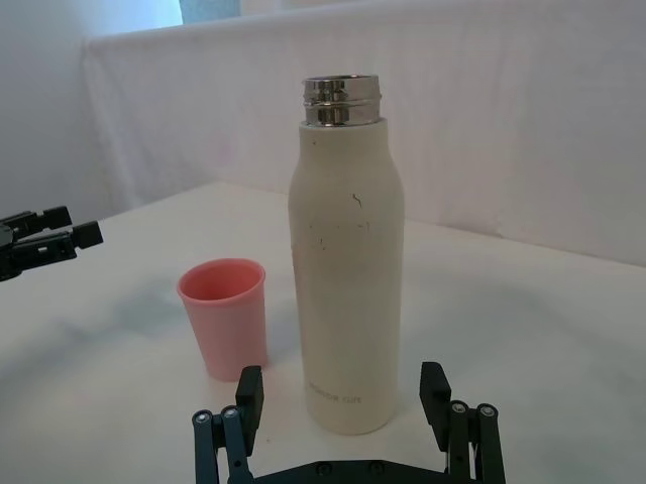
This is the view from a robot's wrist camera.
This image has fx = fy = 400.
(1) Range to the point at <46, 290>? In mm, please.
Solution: ~476 mm
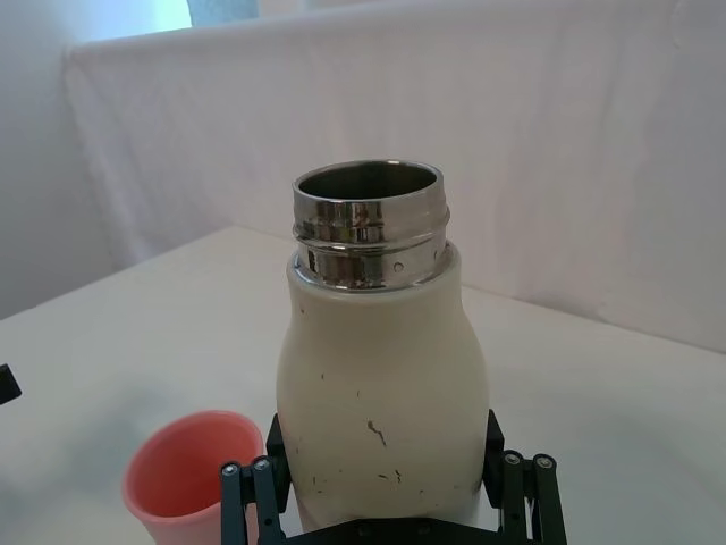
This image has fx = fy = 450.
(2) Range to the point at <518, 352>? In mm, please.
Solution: ~415 mm
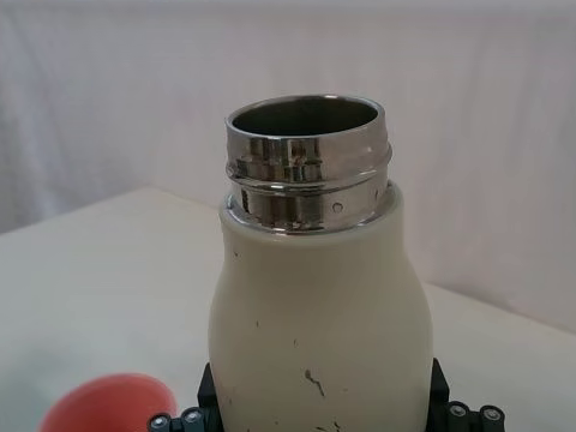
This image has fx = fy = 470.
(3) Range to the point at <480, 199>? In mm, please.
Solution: ~449 mm
